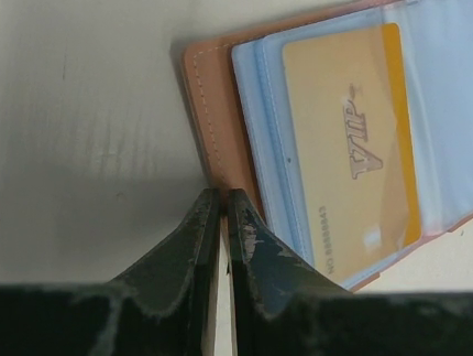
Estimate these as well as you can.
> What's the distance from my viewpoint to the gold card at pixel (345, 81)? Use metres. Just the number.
0.16
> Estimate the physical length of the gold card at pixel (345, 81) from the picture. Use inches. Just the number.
3
